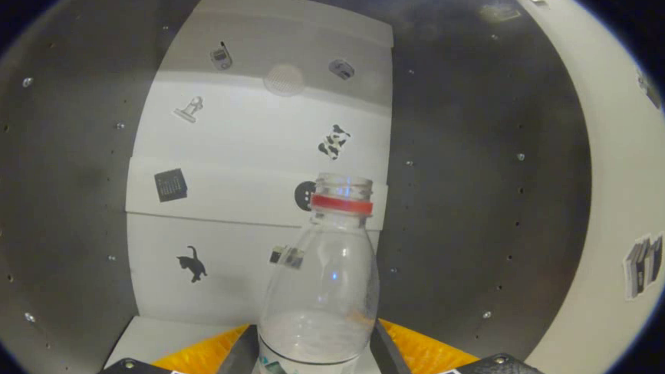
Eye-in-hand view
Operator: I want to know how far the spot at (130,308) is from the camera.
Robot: Approximately 8.1 in.
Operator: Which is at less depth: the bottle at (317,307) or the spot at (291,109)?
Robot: The bottle at (317,307).
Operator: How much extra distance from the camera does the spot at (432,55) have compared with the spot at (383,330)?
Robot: 6.7 in.
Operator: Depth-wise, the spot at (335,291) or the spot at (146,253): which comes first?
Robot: Should be the spot at (335,291).
